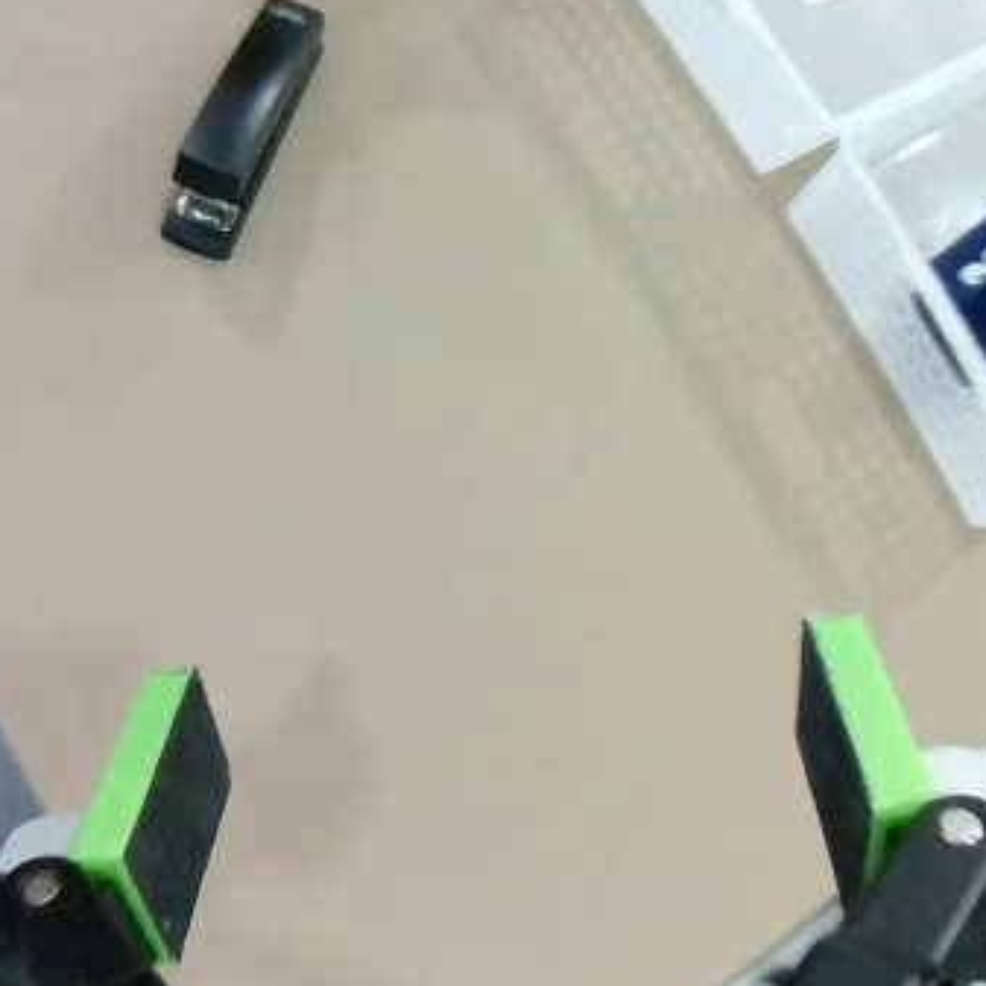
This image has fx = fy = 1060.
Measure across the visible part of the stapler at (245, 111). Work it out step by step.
Physical size: about 11.8 cm
Edge pixels: (184, 247), (294, 4)
Size in the image = sqrt((294 - 184)^2 + (247 - 4)^2) = 267 px
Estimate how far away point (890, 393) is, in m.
0.504
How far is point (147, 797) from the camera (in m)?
0.116
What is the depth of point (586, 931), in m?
0.404
